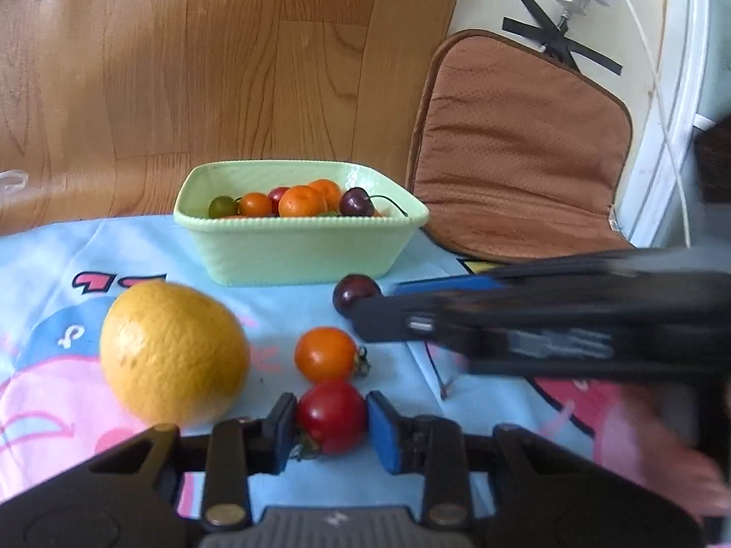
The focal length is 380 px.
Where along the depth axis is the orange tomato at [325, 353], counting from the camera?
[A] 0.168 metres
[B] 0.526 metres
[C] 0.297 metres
A
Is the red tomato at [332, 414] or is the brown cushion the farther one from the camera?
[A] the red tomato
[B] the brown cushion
B
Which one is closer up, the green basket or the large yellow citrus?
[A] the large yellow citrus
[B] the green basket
A
